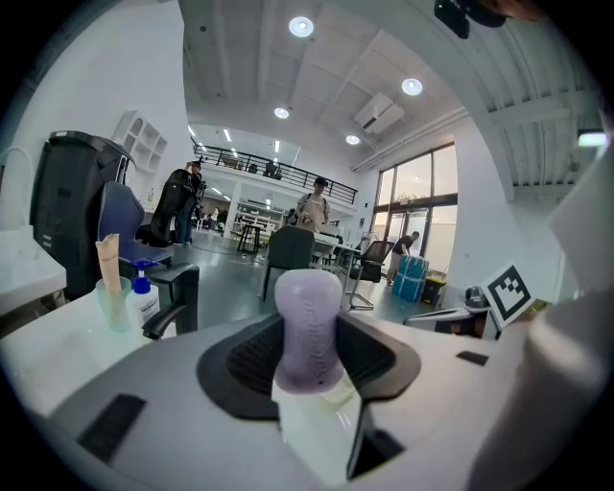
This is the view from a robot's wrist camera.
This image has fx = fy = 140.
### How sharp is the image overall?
Somewhat soft, with blurry patches

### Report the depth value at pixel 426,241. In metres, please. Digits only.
3.13

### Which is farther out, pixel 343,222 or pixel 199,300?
pixel 343,222

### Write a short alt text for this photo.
A gripper holds a pale purple object in a bright, high-ceilinged workspace.

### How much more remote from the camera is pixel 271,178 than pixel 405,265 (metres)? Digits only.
2.43

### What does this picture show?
A wide fisheye view from a gripper holding a light purple object over a white table, with people, chairs and desks in a large room behind it.

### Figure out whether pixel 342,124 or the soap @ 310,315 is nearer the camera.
soap @ 310,315

